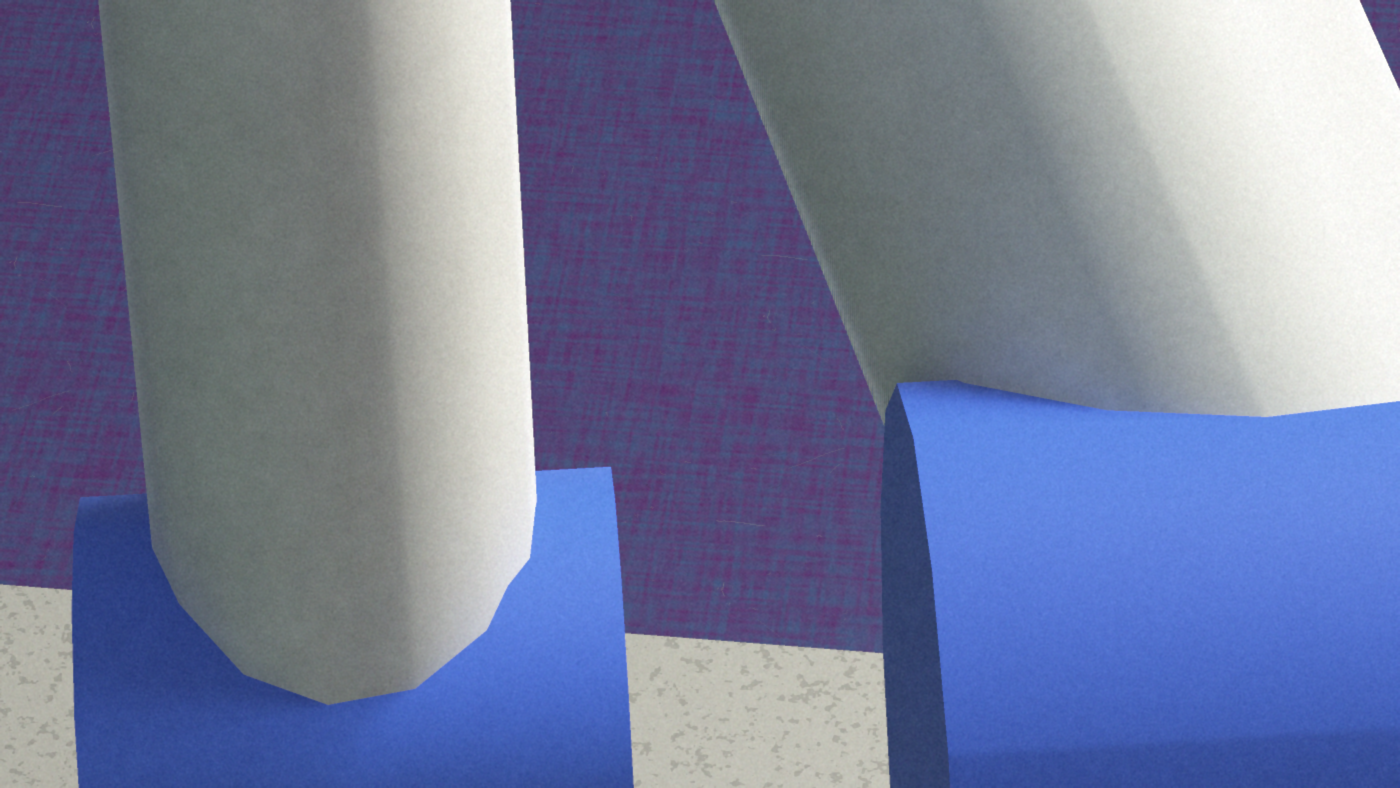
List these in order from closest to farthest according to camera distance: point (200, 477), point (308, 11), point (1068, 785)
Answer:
point (1068, 785)
point (308, 11)
point (200, 477)

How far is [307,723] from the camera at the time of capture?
0.865 meters

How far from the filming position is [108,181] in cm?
238.7

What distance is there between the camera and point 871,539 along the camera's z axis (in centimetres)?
221.5

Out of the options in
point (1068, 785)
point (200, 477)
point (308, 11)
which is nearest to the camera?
point (1068, 785)

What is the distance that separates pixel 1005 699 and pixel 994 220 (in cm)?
5.7

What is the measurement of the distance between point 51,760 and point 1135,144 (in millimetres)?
592

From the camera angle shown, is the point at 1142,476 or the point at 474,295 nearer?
the point at 1142,476

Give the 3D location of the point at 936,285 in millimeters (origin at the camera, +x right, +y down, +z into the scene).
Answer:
(24, -11, 545)

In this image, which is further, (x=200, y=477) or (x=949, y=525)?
(x=200, y=477)

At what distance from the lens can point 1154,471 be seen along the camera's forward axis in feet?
1.710

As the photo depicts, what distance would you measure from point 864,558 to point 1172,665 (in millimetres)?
1700

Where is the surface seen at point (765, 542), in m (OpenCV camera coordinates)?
(0.027, 0.061, 2.215)

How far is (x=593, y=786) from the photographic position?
0.867 meters

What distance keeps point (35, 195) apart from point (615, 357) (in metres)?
0.281

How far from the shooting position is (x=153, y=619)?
0.869 m

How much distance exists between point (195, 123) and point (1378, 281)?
1.027ft

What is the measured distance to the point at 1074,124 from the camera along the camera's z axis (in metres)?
0.539

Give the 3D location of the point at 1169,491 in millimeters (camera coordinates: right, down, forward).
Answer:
(45, 9, 519)

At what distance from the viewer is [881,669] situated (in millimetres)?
1109

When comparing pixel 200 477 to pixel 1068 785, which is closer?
pixel 1068 785

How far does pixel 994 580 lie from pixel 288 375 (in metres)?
0.335

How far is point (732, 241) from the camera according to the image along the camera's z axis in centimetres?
235.1
